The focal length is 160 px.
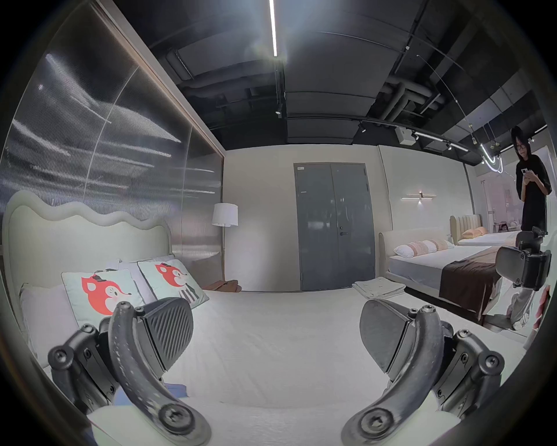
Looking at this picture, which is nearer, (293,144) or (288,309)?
(288,309)

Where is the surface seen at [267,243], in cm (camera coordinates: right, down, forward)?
(-19.9, 36.2, 286.5)

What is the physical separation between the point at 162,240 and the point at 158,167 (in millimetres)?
731

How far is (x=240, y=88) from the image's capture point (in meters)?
2.254

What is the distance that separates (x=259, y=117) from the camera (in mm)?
3148

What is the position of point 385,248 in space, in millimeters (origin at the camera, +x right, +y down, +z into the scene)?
(1886, 459, 2505)

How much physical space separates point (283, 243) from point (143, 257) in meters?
2.197

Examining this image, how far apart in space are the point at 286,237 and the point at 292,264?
49.6cm

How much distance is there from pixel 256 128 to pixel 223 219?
2228 millimetres

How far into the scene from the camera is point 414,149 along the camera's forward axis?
286.3 centimetres

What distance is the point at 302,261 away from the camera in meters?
2.805

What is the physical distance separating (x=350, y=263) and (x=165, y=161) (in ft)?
10.363

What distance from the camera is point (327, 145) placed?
2.991 metres

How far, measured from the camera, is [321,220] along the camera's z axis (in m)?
2.859

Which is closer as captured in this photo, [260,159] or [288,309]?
[288,309]

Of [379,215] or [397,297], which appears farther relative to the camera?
[379,215]

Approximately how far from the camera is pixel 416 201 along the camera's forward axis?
2.722 meters

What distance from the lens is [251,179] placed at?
300.9cm

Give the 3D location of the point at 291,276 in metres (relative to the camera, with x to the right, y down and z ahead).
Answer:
(0.223, 0.937, 2.786)

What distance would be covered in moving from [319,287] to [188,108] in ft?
11.404

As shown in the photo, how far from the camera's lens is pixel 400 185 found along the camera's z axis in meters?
2.785
